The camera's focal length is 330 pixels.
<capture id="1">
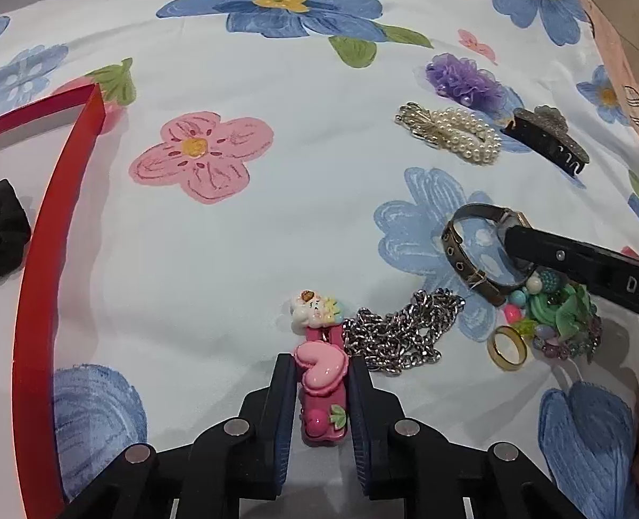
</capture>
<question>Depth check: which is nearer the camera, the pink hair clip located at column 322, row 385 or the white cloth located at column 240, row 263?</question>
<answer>pink hair clip</answer>
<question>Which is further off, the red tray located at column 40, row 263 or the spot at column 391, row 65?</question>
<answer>spot at column 391, row 65</answer>
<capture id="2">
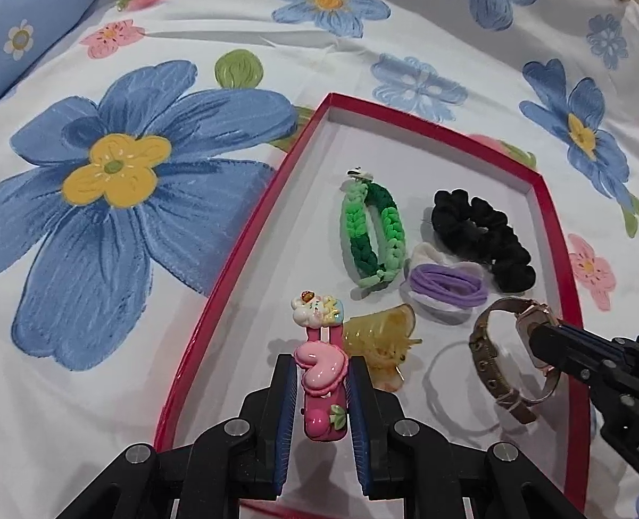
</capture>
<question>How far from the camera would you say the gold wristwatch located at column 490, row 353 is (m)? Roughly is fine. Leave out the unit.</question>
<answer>0.13</answer>
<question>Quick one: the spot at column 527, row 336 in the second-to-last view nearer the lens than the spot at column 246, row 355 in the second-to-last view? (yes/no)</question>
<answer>no</answer>
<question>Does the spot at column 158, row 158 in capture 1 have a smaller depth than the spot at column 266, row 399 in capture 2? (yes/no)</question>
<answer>no</answer>
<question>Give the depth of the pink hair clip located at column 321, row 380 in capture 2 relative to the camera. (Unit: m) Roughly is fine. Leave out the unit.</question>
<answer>0.11</answer>
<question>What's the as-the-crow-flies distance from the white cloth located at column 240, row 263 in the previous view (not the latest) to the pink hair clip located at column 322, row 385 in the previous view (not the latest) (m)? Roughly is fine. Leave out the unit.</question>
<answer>0.07</answer>
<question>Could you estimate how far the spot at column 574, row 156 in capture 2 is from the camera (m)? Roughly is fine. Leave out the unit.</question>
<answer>0.34</answer>
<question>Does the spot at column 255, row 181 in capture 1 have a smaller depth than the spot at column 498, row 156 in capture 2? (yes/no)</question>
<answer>yes</answer>
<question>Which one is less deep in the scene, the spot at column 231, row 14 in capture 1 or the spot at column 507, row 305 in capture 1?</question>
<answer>spot at column 507, row 305 in capture 1</answer>
